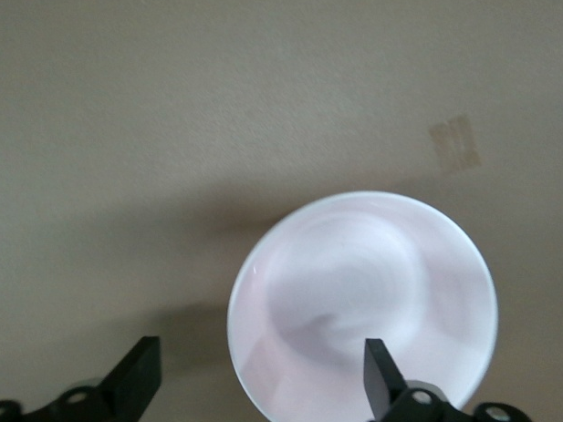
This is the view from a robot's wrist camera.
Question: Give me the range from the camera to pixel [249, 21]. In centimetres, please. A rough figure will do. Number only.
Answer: 18

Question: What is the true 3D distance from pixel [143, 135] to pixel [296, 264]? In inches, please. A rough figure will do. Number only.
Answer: 4

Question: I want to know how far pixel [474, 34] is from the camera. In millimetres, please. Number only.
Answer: 181

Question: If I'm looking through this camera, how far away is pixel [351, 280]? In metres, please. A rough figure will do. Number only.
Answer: 0.19

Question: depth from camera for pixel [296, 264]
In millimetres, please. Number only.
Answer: 191

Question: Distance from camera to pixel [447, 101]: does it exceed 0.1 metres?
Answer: Yep.

